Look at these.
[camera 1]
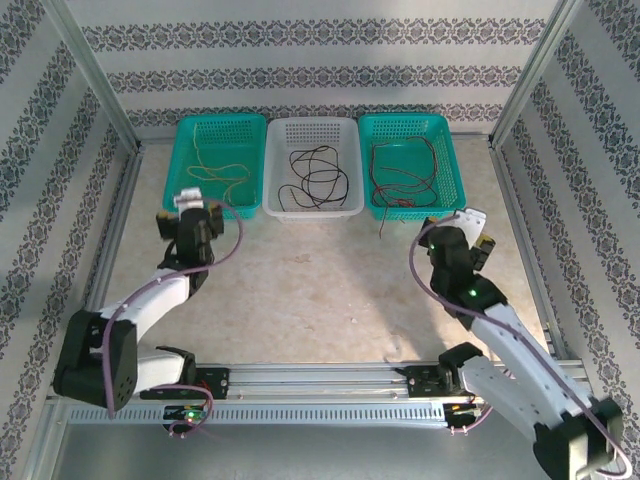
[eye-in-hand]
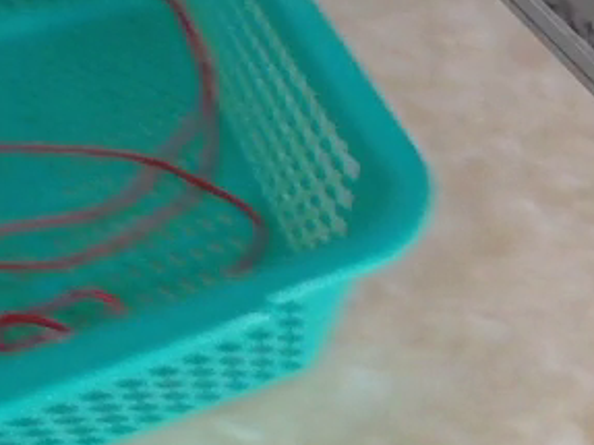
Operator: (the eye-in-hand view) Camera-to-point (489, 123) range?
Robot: 42.2 cm
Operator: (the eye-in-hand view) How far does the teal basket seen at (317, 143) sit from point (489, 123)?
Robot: 14.9 cm
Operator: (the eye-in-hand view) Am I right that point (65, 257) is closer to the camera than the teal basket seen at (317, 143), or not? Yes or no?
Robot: no
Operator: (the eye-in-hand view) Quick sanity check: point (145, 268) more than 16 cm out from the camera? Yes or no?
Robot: yes
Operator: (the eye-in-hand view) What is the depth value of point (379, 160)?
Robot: 25.6 cm
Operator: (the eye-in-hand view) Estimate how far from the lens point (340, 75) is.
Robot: 28.5 cm
